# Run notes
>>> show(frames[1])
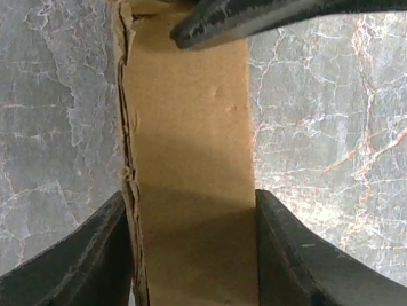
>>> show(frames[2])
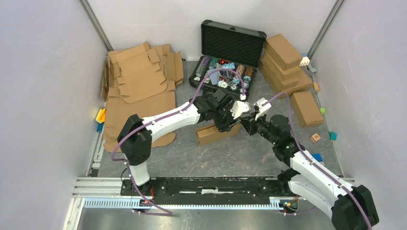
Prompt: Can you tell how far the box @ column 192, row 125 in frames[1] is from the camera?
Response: 11.7 centimetres.

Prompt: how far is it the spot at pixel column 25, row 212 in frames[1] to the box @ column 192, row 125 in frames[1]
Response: 17.6 centimetres.

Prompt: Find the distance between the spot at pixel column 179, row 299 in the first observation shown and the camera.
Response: 12.5 centimetres.

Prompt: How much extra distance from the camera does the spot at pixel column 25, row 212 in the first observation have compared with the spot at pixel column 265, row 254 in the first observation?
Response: 14.6 centimetres.

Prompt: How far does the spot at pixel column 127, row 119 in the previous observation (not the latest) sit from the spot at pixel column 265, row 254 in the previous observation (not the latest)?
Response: 4.5 centimetres.

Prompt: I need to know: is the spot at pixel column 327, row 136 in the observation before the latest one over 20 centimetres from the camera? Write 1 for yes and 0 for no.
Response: 1

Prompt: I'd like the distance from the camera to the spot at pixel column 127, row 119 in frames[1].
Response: 11.6 centimetres.

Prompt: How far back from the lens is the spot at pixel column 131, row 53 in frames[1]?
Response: 11.0 centimetres.

